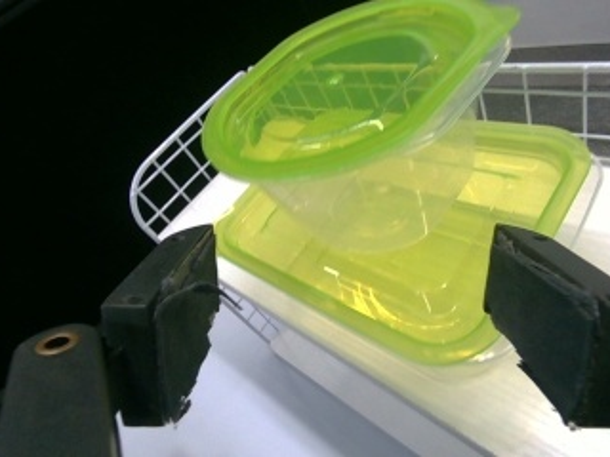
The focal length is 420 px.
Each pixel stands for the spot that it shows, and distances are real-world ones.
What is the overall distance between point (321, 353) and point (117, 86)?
959 millimetres

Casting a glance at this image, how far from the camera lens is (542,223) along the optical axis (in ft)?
0.447

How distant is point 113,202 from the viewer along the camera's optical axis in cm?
115.7

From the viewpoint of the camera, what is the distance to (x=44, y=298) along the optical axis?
1.107m

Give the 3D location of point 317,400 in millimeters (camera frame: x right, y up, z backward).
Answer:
(13, -169, -404)

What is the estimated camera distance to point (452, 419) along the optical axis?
156mm

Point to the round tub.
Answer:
(363, 115)

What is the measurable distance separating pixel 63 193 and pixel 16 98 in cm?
24.1

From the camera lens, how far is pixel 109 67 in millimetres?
1048

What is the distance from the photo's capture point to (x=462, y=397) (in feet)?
0.522

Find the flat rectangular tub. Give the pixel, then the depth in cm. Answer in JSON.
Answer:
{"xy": [448, 258], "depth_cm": 15.8}

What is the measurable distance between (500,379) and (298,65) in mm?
153

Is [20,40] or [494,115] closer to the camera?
[20,40]

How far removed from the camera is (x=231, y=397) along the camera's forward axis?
1.485 feet

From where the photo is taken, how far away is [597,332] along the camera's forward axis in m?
0.063

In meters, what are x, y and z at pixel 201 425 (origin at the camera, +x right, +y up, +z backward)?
(-0.111, -0.212, -0.447)

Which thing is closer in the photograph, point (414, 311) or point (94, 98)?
point (414, 311)

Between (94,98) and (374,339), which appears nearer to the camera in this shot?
(374,339)

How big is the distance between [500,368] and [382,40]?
0.138 m
